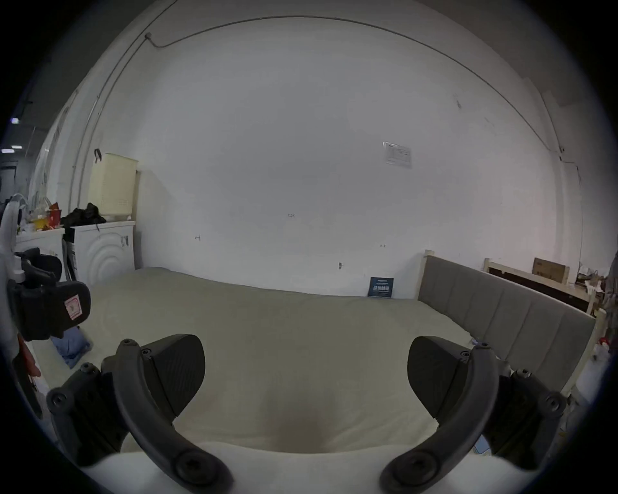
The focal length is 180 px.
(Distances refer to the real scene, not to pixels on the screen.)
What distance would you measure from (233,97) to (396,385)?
179.1 cm

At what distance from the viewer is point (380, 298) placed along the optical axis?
1.09 meters

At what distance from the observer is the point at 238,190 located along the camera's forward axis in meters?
1.06

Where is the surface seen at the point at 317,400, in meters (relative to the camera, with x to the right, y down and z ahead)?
(0.021, 0.377, 0.345)

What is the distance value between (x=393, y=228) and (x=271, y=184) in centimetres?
82.4

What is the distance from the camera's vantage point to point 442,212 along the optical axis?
3.628 feet

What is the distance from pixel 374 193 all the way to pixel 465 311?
85.8cm

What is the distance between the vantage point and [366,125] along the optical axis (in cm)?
102.2

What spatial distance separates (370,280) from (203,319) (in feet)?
3.25

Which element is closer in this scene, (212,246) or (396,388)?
(396,388)

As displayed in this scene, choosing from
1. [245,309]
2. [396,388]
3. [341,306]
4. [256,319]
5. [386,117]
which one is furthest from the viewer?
[386,117]

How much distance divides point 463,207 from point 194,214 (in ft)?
6.61

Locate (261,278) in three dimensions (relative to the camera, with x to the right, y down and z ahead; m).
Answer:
(-0.305, 0.200, 1.131)

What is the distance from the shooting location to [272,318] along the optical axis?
28.95 inches

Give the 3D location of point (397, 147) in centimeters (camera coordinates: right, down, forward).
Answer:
(61.1, -68.6, 104.5)

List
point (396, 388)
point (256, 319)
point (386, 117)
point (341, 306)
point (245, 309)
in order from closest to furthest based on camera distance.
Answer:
point (396, 388)
point (256, 319)
point (245, 309)
point (341, 306)
point (386, 117)

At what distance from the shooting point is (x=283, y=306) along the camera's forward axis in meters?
0.87

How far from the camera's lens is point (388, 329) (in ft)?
2.28

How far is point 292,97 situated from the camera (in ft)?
3.23

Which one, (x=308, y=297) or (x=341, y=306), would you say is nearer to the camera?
(x=341, y=306)

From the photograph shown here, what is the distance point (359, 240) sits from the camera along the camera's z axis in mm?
1119

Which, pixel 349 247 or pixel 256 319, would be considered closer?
pixel 256 319

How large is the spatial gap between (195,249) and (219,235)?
0.22m
